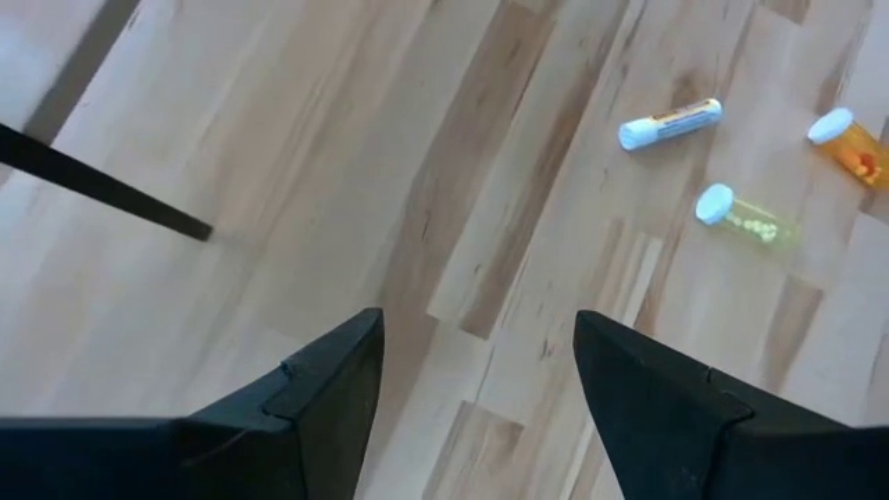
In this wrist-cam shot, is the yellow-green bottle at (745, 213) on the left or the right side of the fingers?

Right

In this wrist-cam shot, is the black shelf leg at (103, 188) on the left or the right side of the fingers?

Left

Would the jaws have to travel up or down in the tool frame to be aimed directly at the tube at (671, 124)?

Up

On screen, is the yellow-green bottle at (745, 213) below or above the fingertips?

Above

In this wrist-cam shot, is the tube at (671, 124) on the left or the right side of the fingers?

Right

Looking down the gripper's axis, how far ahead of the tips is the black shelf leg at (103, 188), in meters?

0.078 meters

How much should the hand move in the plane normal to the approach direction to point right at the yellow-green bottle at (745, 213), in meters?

Right 0.203 meters; down 0.027 meters

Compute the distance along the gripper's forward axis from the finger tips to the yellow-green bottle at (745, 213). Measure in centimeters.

21.6 centimeters

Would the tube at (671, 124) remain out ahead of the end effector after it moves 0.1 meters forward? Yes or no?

Yes

